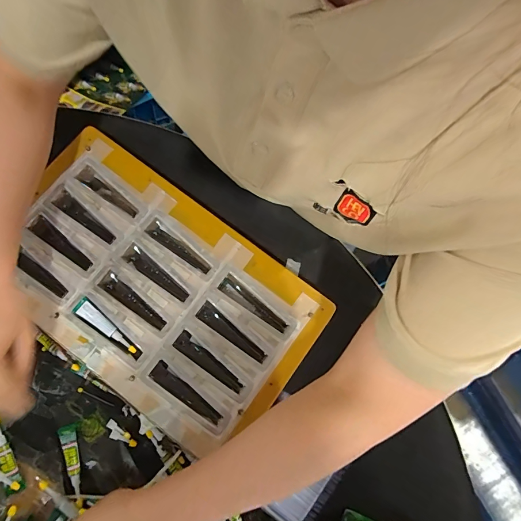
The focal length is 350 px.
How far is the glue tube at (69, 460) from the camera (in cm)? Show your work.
Edge pixels: (67, 425), (76, 497)
Real span ≈ 8.1 cm
Span in pixels = √((76 - 67)² + (497 - 425)²) = 73 px
Depth = focal length × real span / span in pixels = 350 × 8.1 / 73 = 38.8 cm
